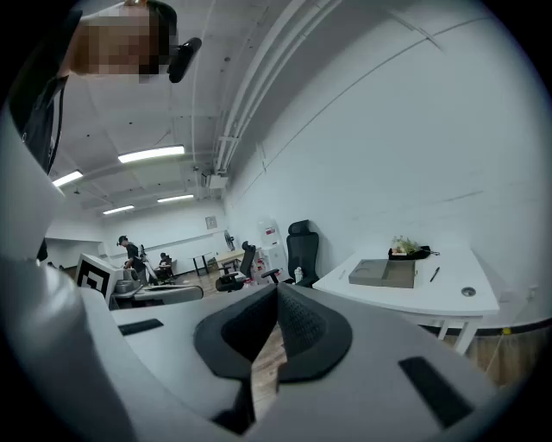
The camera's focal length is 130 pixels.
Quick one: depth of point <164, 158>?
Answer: 2.68 m.
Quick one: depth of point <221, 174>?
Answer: 3.51 m.
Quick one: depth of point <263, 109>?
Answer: 1.93 m.
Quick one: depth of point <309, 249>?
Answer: 1.43 m.
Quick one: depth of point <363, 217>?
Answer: 0.99 m.
